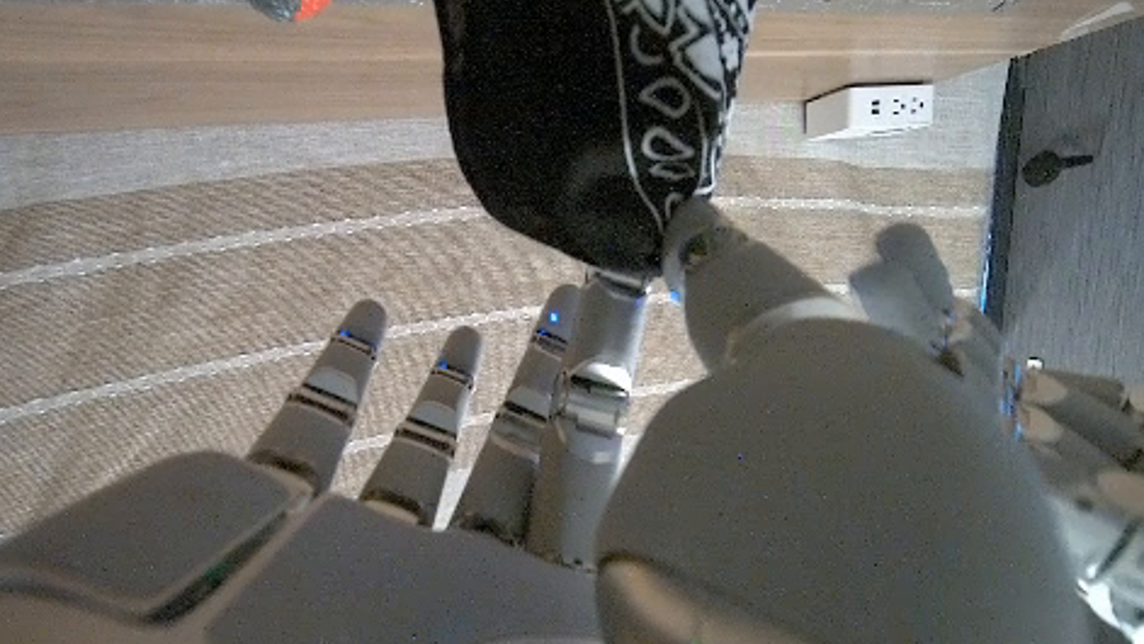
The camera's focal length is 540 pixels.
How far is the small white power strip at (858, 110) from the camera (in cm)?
64.9
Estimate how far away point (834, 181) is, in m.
0.736
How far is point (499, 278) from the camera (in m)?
0.614
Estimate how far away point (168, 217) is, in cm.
50.8
